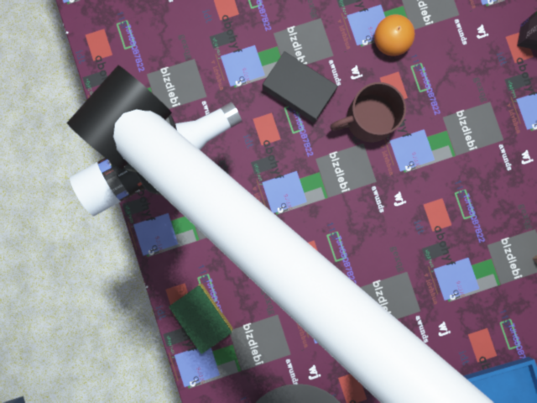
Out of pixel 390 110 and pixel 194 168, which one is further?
pixel 390 110

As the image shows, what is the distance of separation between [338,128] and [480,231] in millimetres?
300

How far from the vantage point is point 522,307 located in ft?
3.26

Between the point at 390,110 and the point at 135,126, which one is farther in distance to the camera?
the point at 390,110

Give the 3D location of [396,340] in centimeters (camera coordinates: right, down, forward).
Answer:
(7.6, 8.2, 34.7)

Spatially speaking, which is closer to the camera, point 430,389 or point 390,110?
point 430,389

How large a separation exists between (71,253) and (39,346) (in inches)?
11.02

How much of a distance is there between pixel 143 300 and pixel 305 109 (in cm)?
93.2

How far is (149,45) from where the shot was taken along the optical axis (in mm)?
1019

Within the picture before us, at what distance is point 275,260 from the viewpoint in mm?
382

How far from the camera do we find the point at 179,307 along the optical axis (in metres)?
0.95

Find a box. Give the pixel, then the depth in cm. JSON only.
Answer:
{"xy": [299, 86], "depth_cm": 97.8}

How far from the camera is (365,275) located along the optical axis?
996mm

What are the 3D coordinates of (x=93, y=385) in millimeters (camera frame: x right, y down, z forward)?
(-499, 525, 1670)

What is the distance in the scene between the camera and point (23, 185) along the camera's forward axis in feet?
5.59

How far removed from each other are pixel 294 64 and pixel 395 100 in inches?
7.00

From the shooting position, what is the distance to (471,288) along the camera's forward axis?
994 mm

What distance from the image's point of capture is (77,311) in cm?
168.2
